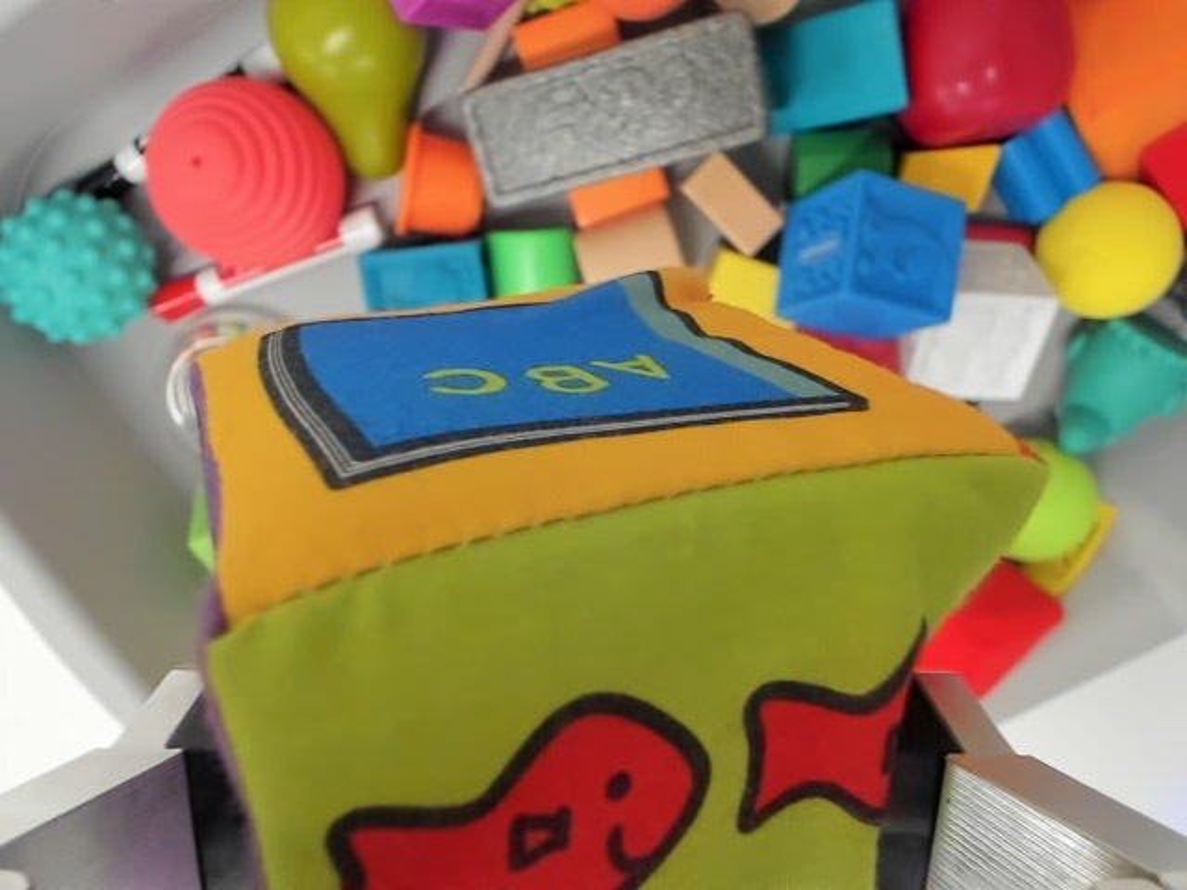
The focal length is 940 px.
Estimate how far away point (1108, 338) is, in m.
0.447
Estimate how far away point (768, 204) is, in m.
0.424
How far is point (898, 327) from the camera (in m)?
0.421
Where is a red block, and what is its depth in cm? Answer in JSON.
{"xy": [1008, 612], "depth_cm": 45.2}
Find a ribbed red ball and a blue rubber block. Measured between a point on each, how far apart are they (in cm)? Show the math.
Ribbed red ball: at (245, 165), depth ~ 39.0 cm
Blue rubber block: at (872, 241), depth ~ 38.8 cm
Difference across the image ~ 26.0 cm
Depth difference = 39.0 - 38.8 = 0.2 cm
Straight-line distance = sqrt(difference across the image**2 + depth difference**2) = sqrt(26.0**2 + 0.2**2) = 26.0 cm
